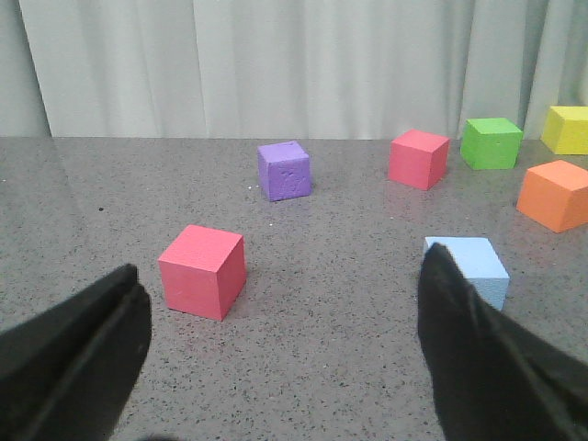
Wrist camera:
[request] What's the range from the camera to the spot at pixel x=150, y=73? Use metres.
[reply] 0.760 m.
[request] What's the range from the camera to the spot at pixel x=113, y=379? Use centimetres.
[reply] 8.9 cm.
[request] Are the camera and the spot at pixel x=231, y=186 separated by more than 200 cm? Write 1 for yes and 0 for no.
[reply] 0
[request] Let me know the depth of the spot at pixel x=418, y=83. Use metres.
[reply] 0.743 m.
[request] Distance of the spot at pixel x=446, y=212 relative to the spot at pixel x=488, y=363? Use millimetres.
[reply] 530 mm.
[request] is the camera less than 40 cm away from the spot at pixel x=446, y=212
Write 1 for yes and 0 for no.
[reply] 0
